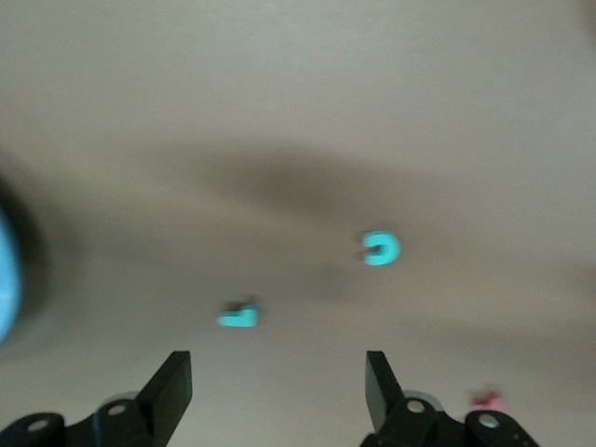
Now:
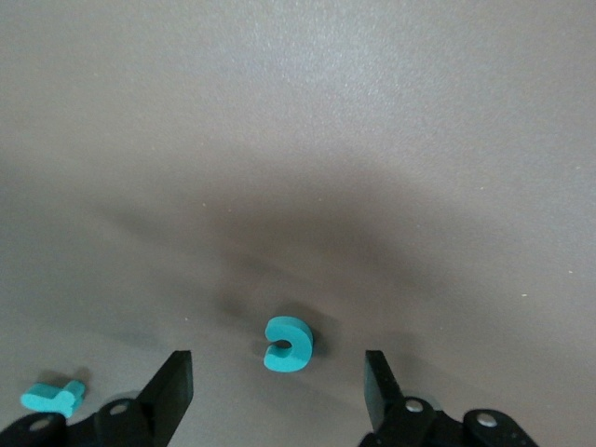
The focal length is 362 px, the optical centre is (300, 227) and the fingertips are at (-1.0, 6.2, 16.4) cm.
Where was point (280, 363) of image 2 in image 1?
[378, 259]
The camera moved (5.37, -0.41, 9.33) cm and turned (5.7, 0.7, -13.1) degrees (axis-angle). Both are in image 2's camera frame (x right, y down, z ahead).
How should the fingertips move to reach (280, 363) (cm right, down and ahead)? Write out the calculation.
In image 1: (378, 259)
Lens distortion: small
With the camera's turn undone = (378, 259) rotated by (-5.7, -0.7, 13.1) degrees = (361, 312)
Parallax in x = 361 - 280 = 81 px
Pixels from centre = 361 - 300 = 61 px
Depth = (focal length * move right - pixels from centre * move ahead) / parallax = (362 * 5.37 - 61 * 9.33) / 81 = (1943.94 - 569.13) / 81 = 1374.81 / 81 = 17.0 cm
Right of the camera = (x - centre x) * depth / focal length = (280 - 300) * 17.0 / 362 = -0.9 cm
Down from the camera = (y - centre y) * depth / focal length = (363 - 227) * 17.0 / 362 = 6.4 cm
From the fingertips = (right, down, depth) - fingertips = (-0.9, 6.4, 17.0) - (-1.0, 6.2, 16.4) = (0.1, 0.2, 0.6) cm
Between the fingers? yes
